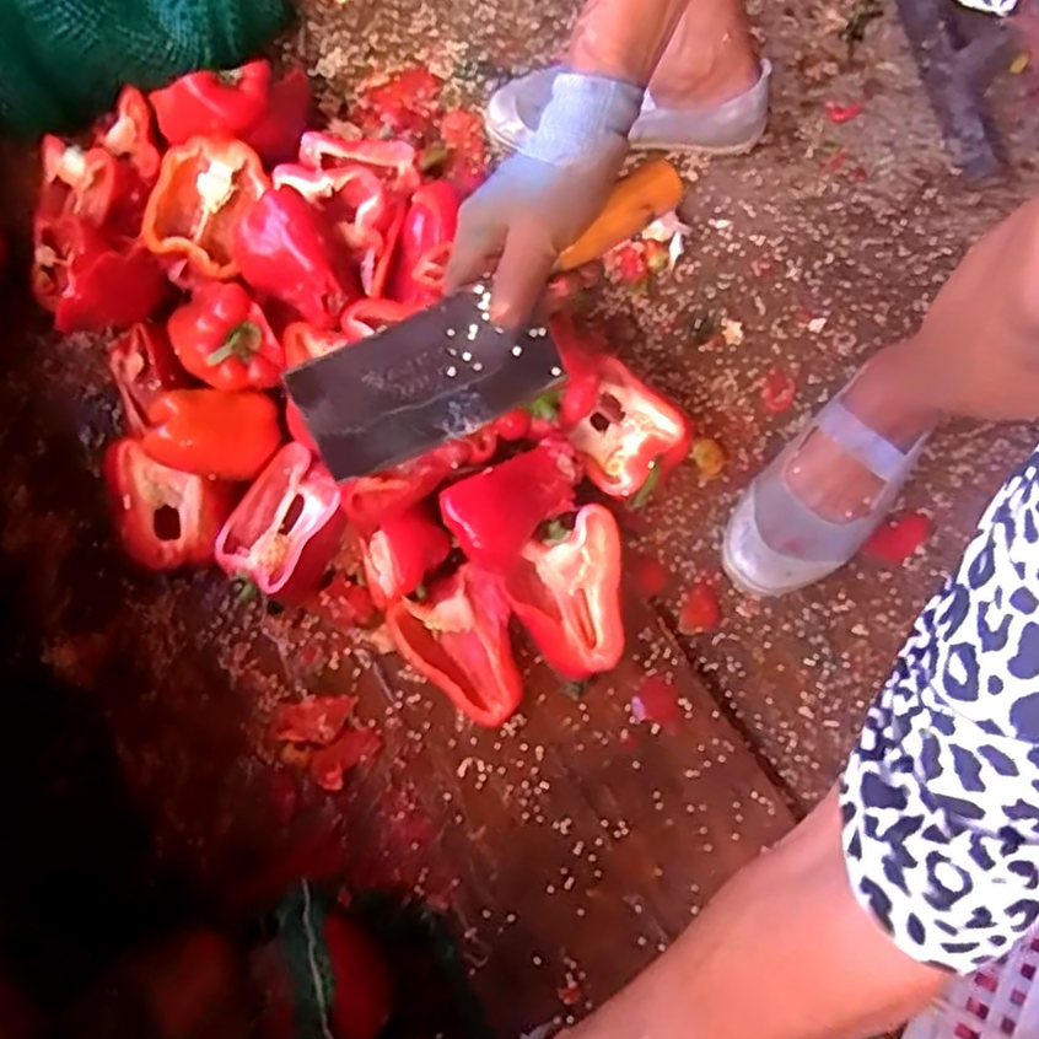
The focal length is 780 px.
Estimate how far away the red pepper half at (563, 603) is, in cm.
56.6
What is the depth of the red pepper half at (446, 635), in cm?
56.5
